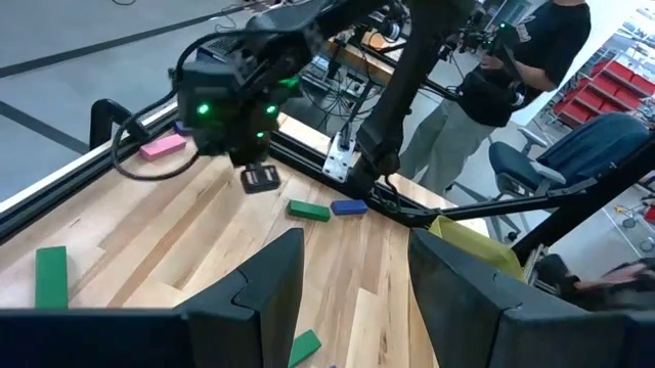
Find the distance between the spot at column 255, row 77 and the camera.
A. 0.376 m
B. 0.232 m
A. 0.376 m

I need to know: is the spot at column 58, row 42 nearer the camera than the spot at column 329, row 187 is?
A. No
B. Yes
A. No

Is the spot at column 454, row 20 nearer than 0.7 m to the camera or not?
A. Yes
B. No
A. Yes

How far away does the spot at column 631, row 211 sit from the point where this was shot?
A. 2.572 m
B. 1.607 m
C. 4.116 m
C. 4.116 m

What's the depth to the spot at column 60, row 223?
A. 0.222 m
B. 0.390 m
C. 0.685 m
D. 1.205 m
B. 0.390 m

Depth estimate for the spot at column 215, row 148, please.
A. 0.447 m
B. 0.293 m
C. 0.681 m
A. 0.447 m

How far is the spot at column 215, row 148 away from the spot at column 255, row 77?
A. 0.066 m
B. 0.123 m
B. 0.123 m

